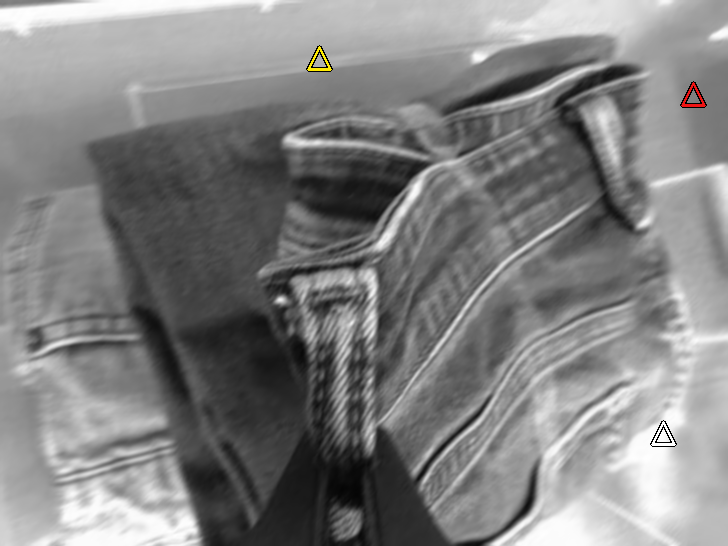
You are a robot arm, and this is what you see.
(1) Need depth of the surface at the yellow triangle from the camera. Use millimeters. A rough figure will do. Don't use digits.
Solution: Three hundred thirty-eight millimetres.
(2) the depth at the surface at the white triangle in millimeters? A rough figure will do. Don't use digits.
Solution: Three hundred forty-seven millimetres.
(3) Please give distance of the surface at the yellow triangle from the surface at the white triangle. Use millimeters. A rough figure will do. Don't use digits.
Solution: Three hundred forty-five millimetres.
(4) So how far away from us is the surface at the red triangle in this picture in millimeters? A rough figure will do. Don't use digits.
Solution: Three hundred ninety-six millimetres.
